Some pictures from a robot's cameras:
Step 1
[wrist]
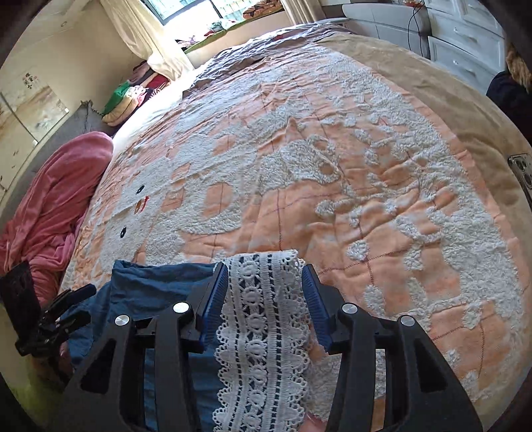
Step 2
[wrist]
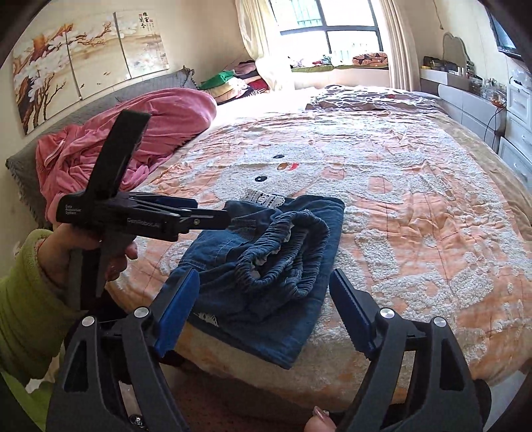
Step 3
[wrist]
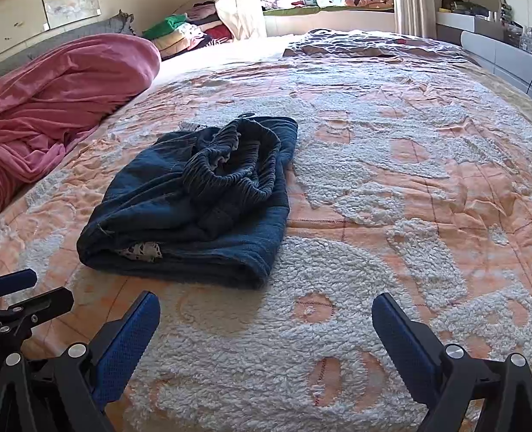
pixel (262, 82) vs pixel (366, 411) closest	pixel (366, 411)
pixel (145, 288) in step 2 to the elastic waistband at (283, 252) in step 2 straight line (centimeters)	22.6
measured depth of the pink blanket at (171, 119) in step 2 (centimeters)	81.3
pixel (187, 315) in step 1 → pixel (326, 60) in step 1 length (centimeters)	53.8
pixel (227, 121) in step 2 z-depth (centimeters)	104.1
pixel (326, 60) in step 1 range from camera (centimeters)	36.0
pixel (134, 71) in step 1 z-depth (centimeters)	169.7
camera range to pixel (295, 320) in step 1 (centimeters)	12.0
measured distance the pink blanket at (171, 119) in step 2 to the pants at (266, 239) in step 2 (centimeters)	89.6
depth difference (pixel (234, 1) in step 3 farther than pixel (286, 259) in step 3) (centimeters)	174.9
